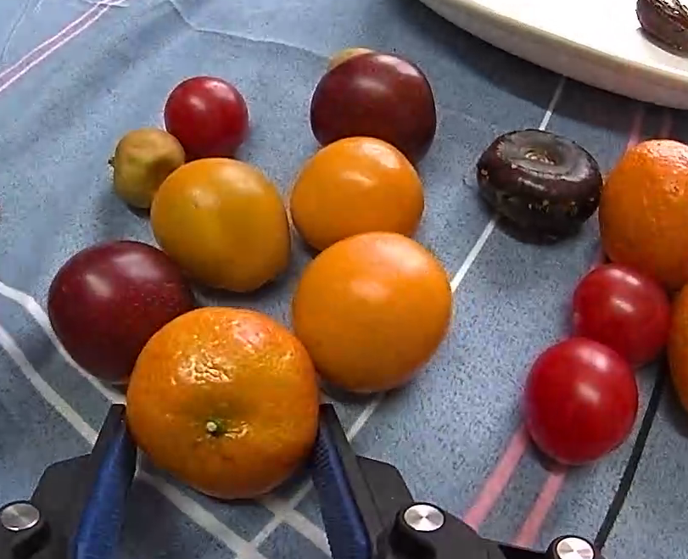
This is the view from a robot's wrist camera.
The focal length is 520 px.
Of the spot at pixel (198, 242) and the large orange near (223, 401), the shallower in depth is the large orange near (223, 401).
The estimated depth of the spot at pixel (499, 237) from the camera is 164mm.
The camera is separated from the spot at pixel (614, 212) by 139mm.
